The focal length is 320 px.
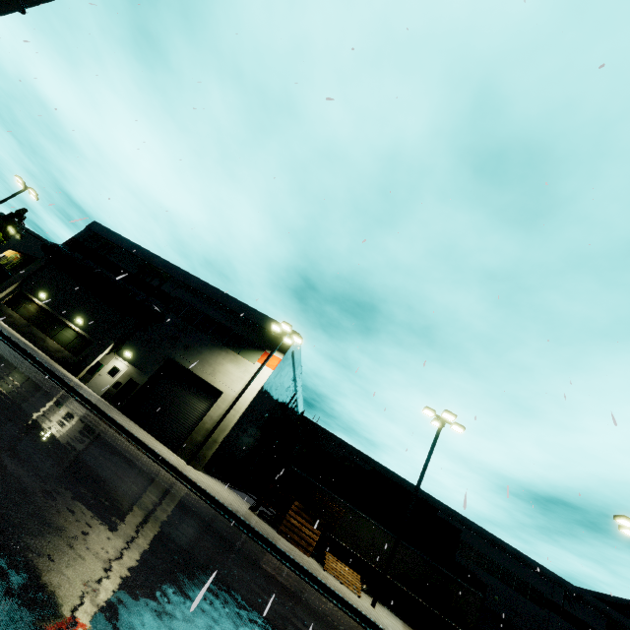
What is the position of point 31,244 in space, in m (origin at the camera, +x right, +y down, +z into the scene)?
(-65.25, -16.23, 72.62)

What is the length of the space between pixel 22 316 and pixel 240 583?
28.3 metres

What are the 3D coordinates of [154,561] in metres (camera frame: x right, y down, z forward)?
(-2.34, 3.58, 4.57)

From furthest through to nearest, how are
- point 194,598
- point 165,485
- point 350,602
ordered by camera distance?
point 350,602 → point 165,485 → point 194,598

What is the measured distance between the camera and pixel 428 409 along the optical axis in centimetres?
1883

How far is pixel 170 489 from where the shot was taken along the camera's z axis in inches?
393

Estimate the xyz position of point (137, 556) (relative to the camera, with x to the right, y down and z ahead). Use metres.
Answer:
(-2.46, 3.35, 4.37)

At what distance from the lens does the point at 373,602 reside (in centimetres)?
1430

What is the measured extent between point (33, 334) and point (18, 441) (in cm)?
2407

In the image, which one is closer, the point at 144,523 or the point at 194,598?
the point at 194,598

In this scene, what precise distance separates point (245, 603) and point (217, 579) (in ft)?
2.08

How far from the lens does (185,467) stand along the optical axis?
15.8m

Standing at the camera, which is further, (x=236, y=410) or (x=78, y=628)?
(x=236, y=410)

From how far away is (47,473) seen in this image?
489 cm

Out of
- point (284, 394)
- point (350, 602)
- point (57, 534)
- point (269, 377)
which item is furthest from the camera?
point (284, 394)

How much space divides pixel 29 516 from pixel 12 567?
1060mm

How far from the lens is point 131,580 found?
373 centimetres

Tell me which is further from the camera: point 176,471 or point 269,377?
point 269,377

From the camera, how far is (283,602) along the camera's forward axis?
6980mm

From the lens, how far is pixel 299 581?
1036cm

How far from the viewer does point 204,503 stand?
1175 centimetres

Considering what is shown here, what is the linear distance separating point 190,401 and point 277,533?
9905 millimetres

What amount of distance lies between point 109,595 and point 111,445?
8374mm
